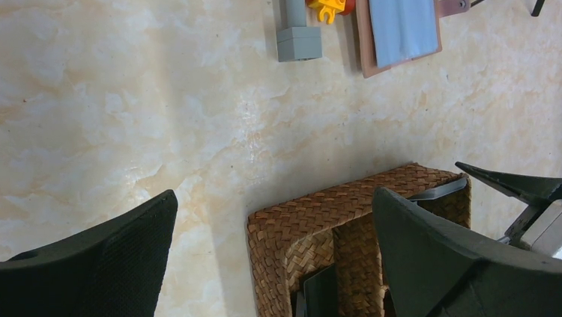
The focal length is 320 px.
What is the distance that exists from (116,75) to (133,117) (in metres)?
0.035

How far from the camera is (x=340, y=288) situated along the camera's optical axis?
1.330 ft

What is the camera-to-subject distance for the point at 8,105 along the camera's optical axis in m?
0.231

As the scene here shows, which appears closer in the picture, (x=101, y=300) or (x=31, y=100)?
(x=101, y=300)

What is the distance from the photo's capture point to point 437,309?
0.297ft

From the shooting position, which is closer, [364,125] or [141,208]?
[141,208]

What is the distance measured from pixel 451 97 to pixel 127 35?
16.74 inches

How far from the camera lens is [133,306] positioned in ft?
0.331

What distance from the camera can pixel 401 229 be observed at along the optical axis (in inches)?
4.52

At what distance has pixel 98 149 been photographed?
0.263 meters

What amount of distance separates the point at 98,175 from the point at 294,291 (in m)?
0.250

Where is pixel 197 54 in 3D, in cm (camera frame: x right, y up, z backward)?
(-7.5, 9.4, -28.9)

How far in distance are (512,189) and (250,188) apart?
248mm

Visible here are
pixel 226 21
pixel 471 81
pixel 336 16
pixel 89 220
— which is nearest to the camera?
pixel 89 220

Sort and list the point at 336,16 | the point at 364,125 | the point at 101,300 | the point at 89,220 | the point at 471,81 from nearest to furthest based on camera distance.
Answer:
the point at 101,300
the point at 89,220
the point at 336,16
the point at 364,125
the point at 471,81

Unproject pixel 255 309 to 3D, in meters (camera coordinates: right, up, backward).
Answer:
(-0.029, -0.168, -0.362)

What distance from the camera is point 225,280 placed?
339mm

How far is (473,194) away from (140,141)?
20.07 inches

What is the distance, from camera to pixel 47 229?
255mm

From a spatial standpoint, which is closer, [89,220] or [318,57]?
[89,220]

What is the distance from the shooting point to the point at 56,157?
0.250m

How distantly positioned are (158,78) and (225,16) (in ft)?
0.277

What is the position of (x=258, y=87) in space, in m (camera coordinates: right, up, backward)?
(-0.022, 0.071, -0.322)
